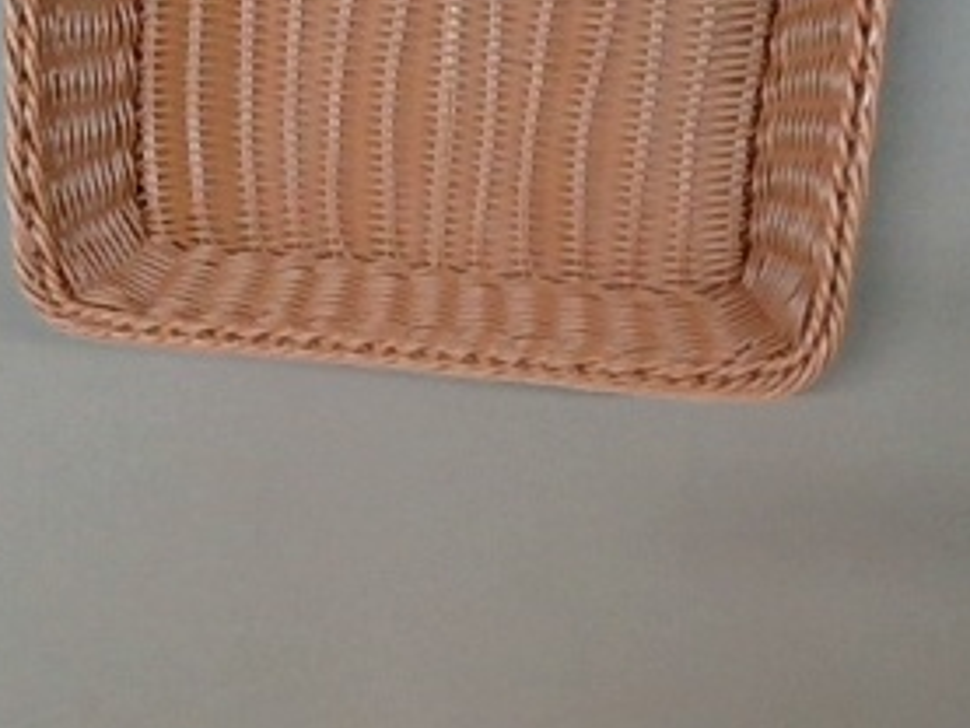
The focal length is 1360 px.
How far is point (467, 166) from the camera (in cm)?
60.0
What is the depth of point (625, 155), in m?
0.59
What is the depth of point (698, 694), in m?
0.66
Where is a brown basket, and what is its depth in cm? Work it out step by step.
Location: (449, 47)
Edge pixels: (10, 12), (878, 87)
Apparent size = √((878 - 10)² + (87 - 12)²) = 871 px
Real size ≈ 34.3 cm
Depth = focal length · real size / apparent size = 1360 · 34.3 / 871 = 53.6 cm
